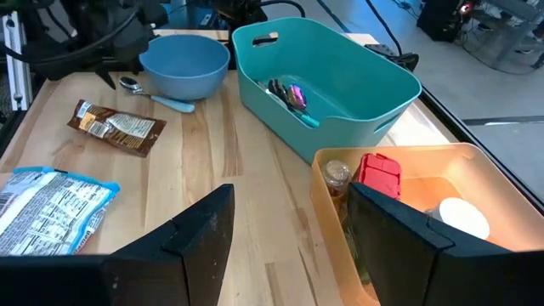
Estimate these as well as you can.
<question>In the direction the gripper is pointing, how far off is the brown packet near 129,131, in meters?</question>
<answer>0.303 meters</answer>
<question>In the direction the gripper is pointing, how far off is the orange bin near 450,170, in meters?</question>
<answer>0.292 meters</answer>
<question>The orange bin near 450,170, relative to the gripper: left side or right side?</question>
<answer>right</answer>
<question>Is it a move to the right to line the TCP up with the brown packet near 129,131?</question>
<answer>nope</answer>
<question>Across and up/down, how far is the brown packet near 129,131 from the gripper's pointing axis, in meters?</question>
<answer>left: 0.224 meters / down: 0.063 meters</answer>
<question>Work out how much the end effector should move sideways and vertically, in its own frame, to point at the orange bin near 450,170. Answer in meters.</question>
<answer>right: 0.268 meters / down: 0.122 meters</answer>
